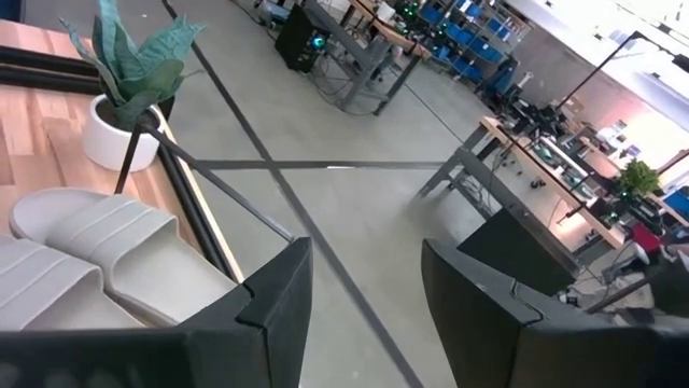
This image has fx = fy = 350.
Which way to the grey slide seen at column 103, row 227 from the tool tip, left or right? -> Left.
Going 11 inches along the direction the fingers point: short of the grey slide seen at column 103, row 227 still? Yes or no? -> No.
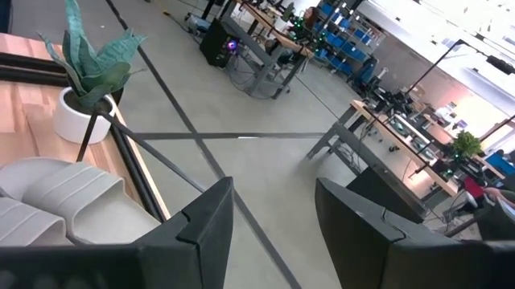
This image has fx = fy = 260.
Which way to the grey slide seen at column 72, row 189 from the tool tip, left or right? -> Left.
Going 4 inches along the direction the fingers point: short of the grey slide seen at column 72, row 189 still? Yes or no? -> Yes.
